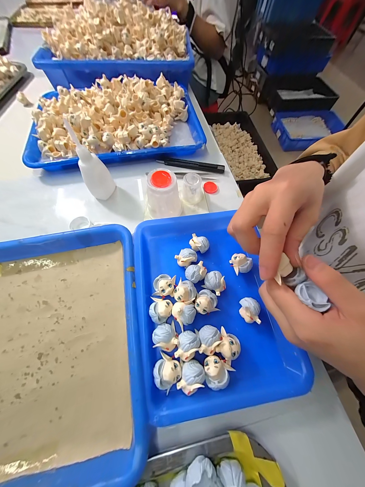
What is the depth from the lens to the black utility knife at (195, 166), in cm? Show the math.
Opposite edges: (156, 160), (224, 170)
Real size across the view ~ 13.5 cm
Size in the image = sqrt((224 - 156)**2 + (170 - 160)**2) = 69 px
Focal length ~ 160 px
Depth = focal length * real size / size in the image = 160 * 13.5 / 69 = 31.3 cm
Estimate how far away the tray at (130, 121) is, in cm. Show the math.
Opposite edges: (23, 153), (204, 134)
Real size across the view ~ 37.7 cm
Size in the image = sqrt((204 - 23)**2 + (153 - 134)**2) = 182 px
Depth = focal length * real size / size in the image = 160 * 37.7 / 182 = 33.1 cm
